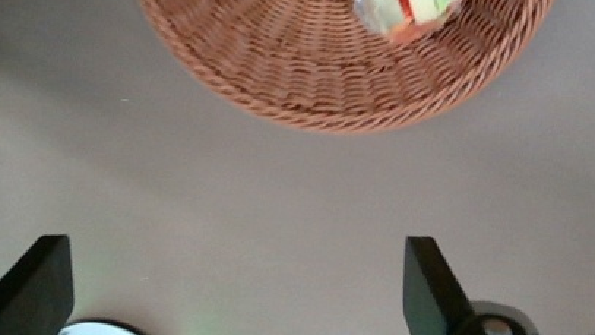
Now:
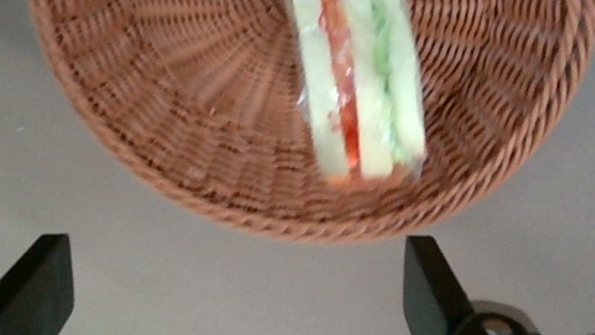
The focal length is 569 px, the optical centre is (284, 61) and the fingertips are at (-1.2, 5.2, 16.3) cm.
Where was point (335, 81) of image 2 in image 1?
out of view
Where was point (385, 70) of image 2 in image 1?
out of view
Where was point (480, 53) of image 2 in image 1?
out of view
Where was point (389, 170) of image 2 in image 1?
[436, 14]
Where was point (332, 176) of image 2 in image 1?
[394, 27]
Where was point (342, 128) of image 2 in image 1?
out of view
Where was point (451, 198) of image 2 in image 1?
[491, 61]
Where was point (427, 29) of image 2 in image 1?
out of view
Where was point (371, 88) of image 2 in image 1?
out of view
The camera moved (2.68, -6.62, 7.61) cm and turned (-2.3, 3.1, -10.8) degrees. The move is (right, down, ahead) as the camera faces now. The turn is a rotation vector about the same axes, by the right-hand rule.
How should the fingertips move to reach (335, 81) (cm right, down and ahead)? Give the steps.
In image 1: out of view, so can't triangulate
Depth: about 23.7 cm
Right of the camera = (x - centre x) * depth / focal length = (335 - 284) * 23.7 / 569 = 2.1 cm
Down from the camera = (y - centre y) * depth / focal length = (81 - 61) * 23.7 / 569 = 0.8 cm
From the fingertips = (right, down, depth) - fingertips = (2.1, 0.8, 23.7) - (-1.2, 5.2, 16.3) = (3.3, -4.4, 7.4) cm
Between the fingers? no
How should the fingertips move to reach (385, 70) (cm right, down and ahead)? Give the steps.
In image 1: out of view, so can't triangulate
Depth: about 23.6 cm
Right of the camera = (x - centre x) * depth / focal length = (385 - 284) * 23.6 / 569 = 4.2 cm
Down from the camera = (y - centre y) * depth / focal length = (70 - 61) * 23.6 / 569 = 0.4 cm
From the fingertips = (right, down, depth) - fingertips = (4.2, 0.4, 23.6) - (-1.2, 5.2, 16.3) = (5.4, -4.8, 7.3) cm
Between the fingers? no
